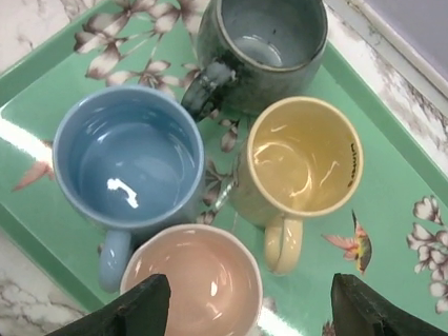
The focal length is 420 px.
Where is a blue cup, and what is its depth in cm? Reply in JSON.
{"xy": [127, 149], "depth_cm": 30.5}
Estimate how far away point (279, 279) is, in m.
0.361
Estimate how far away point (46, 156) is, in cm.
32.4
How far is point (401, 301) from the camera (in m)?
0.387
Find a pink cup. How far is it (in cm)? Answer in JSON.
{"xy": [211, 273], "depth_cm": 34.4}
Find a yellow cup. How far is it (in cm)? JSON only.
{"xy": [301, 160], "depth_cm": 36.4}
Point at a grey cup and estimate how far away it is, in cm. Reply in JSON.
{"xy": [263, 28], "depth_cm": 35.6}
